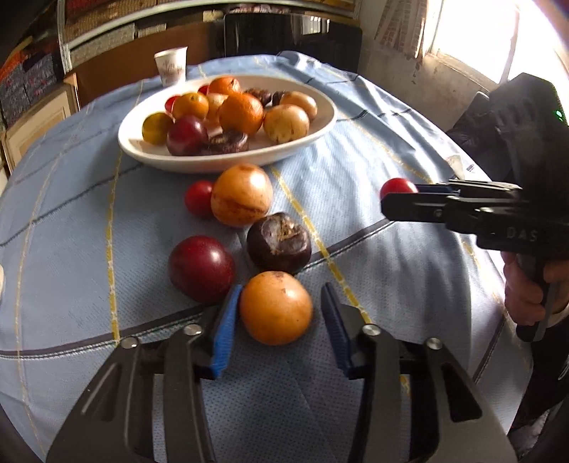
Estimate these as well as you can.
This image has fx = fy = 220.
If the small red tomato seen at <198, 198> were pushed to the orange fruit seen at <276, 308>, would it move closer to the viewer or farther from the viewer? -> closer
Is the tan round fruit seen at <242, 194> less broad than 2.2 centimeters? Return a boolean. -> False
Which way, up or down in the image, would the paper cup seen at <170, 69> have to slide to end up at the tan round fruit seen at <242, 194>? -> down
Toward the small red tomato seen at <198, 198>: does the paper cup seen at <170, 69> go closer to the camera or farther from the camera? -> closer
